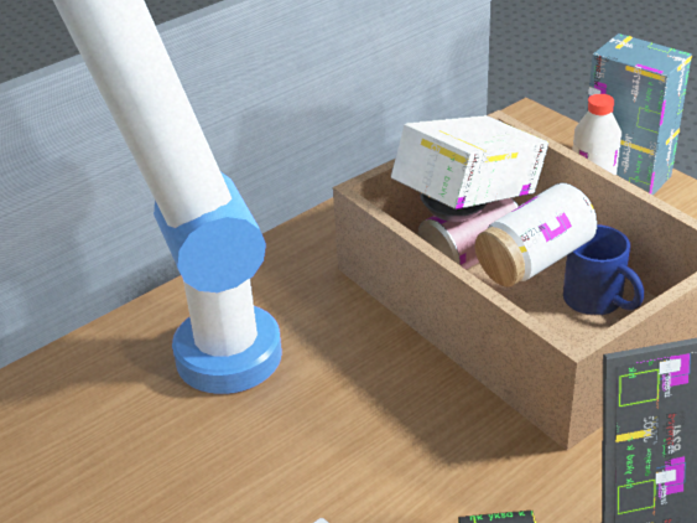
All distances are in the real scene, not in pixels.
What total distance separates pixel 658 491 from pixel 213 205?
1.578 ft

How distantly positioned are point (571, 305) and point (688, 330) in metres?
0.156

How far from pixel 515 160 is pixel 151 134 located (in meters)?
0.436

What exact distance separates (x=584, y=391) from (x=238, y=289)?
360mm

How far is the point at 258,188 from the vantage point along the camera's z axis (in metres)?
1.464

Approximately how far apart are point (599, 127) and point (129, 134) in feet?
1.995

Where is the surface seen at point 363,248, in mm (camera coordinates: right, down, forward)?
(17, -15, 1238)

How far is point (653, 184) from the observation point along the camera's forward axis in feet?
4.534

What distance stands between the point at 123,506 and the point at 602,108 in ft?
2.355

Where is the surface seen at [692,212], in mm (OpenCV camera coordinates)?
(439, -62, 1367)

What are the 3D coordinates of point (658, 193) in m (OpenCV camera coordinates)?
(0.404, -0.088, 1.403)

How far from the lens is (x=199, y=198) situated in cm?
102.2

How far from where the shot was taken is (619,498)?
915 mm

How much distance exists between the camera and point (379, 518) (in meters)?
1.013

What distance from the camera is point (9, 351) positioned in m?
1.316

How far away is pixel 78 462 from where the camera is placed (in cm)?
108.8

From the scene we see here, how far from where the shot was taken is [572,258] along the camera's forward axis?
3.909 ft

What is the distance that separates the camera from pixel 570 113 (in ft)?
9.178
